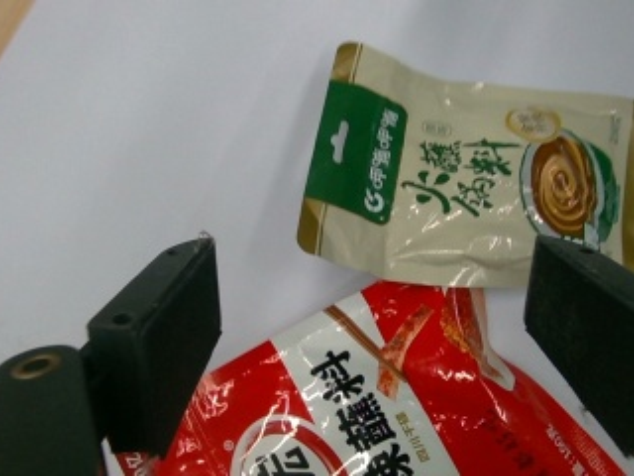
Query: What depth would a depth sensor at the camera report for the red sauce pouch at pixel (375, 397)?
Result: 22.4 cm
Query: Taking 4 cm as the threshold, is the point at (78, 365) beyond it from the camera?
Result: yes
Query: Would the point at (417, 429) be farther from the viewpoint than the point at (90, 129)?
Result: no
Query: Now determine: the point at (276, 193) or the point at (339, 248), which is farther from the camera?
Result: the point at (276, 193)
